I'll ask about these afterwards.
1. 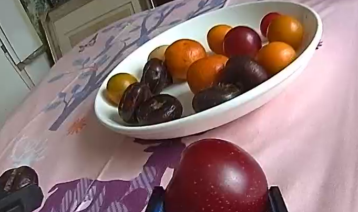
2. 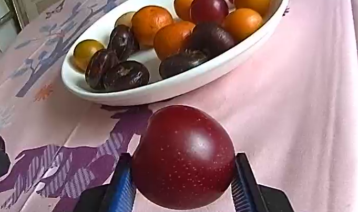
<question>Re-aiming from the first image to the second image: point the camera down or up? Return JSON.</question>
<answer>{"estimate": "down"}</answer>
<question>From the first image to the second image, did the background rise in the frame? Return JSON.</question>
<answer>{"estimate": "yes"}</answer>
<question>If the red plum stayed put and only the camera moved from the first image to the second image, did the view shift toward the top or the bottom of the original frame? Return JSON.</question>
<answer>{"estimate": "the bottom"}</answer>
